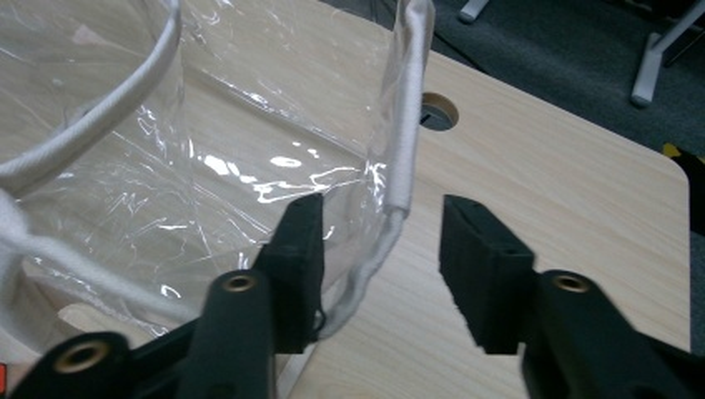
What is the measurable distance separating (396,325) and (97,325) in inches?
7.51

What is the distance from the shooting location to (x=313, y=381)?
223mm

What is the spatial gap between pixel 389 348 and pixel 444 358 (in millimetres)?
38

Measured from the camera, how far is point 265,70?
1.150 feet

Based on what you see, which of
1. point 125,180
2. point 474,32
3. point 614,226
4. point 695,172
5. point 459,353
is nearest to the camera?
point 459,353

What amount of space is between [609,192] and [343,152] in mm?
249

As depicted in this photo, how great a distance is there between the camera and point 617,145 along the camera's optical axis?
1.194 feet

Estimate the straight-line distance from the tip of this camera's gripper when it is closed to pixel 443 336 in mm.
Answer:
169

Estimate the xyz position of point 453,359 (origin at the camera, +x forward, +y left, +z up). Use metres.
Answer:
(0.240, -0.068, -0.107)

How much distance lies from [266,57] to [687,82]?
6.146ft

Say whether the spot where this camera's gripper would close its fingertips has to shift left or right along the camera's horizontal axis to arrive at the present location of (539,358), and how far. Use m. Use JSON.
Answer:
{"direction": "right", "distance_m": 0.027}

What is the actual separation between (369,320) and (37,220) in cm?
23.9

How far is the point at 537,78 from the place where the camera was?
1376 millimetres

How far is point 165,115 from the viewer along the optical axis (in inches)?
12.01

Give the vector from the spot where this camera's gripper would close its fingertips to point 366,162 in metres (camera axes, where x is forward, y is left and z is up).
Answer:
(0.193, -0.004, 0.038)

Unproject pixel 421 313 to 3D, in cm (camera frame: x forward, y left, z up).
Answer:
(25.3, -4.9, -8.0)

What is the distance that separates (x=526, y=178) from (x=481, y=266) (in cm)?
28.3

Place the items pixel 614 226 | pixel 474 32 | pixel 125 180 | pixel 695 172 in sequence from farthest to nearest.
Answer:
pixel 474 32
pixel 695 172
pixel 614 226
pixel 125 180

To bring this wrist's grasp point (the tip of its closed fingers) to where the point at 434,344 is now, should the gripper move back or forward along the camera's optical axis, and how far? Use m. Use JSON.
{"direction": "forward", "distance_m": 0.131}

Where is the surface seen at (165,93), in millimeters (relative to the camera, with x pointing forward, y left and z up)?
(317, 164, 93)

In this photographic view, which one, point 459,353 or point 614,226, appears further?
point 614,226

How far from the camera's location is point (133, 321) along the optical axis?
8.92 inches

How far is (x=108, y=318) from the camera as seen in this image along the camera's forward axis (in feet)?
0.744

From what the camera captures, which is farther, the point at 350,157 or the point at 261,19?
the point at 261,19

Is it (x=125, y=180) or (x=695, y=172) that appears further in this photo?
(x=695, y=172)

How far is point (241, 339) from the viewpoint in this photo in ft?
0.177

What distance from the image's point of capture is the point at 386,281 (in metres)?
0.261
